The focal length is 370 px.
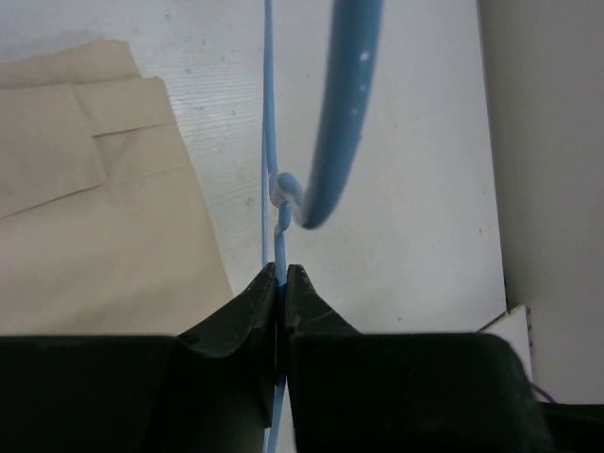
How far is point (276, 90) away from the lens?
335 millimetres

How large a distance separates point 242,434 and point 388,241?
37.2 centimetres

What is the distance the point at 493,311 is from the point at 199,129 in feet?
1.602

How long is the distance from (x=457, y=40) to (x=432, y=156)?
0.511 feet

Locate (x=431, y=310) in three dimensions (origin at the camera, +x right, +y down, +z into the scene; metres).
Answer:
(0.164, 0.102, 0.474)

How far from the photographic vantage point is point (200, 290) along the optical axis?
303 mm

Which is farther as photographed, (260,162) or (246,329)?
(260,162)

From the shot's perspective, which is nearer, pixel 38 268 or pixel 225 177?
pixel 38 268

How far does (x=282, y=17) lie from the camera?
13.10 inches

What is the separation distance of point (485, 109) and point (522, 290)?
0.293 meters

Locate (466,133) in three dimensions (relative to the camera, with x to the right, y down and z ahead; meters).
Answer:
(0.215, -0.130, 0.486)

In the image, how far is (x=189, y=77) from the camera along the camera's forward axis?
0.294 m

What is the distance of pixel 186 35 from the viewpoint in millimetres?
290

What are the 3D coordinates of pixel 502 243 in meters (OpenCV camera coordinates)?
(0.316, 0.018, 0.585)

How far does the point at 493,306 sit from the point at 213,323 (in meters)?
0.560

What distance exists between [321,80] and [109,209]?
0.228 meters

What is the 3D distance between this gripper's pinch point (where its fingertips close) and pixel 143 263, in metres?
0.162

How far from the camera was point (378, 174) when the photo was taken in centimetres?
40.8

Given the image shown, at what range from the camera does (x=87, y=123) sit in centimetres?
22.8

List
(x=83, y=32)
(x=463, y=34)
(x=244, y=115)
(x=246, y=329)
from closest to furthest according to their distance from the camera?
1. (x=246, y=329)
2. (x=83, y=32)
3. (x=244, y=115)
4. (x=463, y=34)

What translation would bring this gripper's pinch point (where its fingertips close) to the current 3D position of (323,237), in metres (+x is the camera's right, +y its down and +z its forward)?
(0.025, -0.011, 0.225)

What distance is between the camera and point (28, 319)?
0.749ft

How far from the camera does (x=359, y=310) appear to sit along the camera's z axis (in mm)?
408

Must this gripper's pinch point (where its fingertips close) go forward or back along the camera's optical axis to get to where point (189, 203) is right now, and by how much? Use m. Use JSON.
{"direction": "forward", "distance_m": 0.129}

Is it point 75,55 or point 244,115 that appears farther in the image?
point 244,115

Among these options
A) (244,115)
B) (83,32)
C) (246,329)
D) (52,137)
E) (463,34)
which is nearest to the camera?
(246,329)

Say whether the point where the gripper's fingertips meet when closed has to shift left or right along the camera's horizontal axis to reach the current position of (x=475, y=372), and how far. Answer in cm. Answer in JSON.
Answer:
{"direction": "right", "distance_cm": 2.1}
